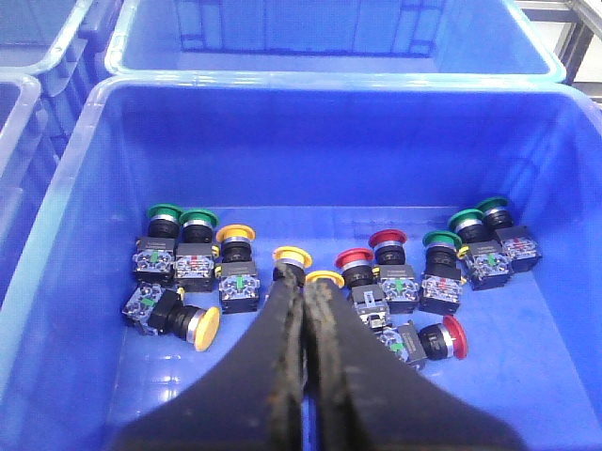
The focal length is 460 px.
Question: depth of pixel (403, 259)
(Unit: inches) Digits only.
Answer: 17.6

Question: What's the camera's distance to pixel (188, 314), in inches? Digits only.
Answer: 15.4

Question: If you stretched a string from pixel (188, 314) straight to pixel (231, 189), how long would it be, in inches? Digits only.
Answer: 5.7

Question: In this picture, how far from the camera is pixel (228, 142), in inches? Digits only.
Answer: 17.0

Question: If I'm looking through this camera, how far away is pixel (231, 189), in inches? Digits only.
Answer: 18.9

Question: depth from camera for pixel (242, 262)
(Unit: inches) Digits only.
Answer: 16.9

